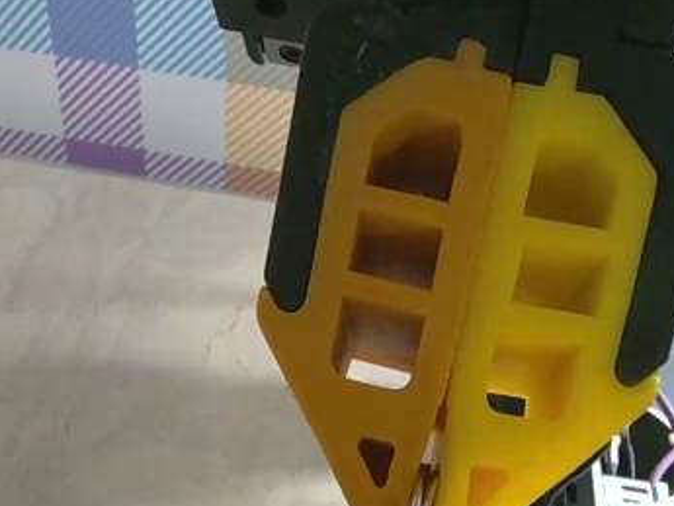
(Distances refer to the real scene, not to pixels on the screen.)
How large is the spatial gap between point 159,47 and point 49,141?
177mm

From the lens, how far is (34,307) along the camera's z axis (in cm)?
58.1

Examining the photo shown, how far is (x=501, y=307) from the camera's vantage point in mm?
92

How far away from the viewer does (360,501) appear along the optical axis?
0.095 m

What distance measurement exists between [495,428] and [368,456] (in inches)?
0.64

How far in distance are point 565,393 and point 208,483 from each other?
0.400 m

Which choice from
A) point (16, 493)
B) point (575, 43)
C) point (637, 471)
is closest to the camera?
point (575, 43)

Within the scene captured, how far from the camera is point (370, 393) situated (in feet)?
0.308

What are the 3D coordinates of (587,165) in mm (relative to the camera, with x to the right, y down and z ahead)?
(30, -11, 93)

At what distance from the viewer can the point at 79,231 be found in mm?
667

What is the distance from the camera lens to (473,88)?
0.301ft

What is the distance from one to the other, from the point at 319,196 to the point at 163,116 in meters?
0.739

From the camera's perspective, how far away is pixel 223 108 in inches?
30.77

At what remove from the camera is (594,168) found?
0.092 meters

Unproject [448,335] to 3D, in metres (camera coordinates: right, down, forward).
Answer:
(0.014, 0.010, 0.092)

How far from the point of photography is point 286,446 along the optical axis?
487 mm

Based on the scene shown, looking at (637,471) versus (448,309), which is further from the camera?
(637,471)

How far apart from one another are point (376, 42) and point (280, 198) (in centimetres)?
2.2

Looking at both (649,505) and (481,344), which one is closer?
(481,344)

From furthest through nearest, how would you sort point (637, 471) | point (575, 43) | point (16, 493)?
point (637, 471), point (16, 493), point (575, 43)

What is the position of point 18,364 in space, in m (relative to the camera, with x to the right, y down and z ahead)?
(-0.219, 0.077, 0.530)

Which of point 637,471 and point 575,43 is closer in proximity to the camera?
point 575,43
